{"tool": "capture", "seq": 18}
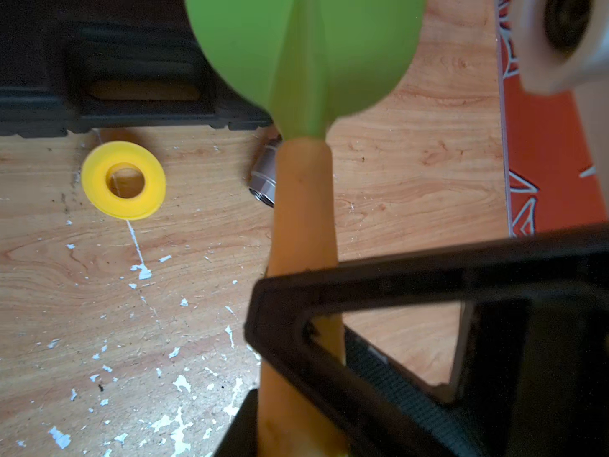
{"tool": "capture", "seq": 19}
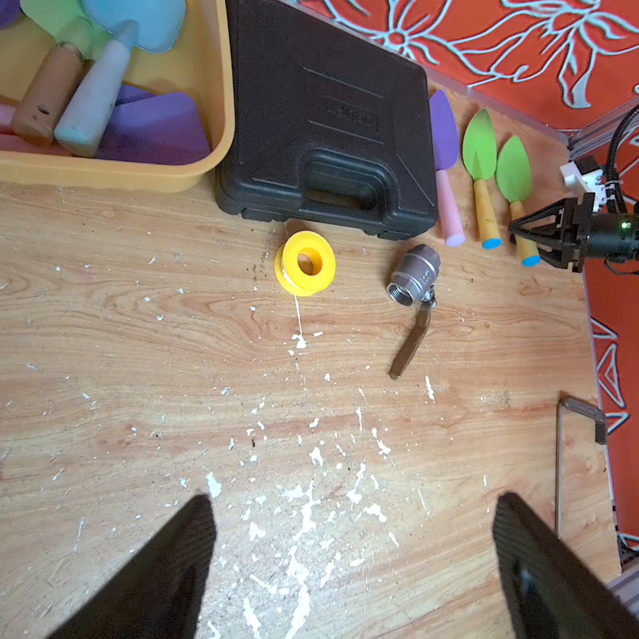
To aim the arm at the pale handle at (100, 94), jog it 193 mm left and 102 mm up.
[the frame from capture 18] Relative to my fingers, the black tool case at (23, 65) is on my left.
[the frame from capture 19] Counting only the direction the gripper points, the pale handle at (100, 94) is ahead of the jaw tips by 254 mm.
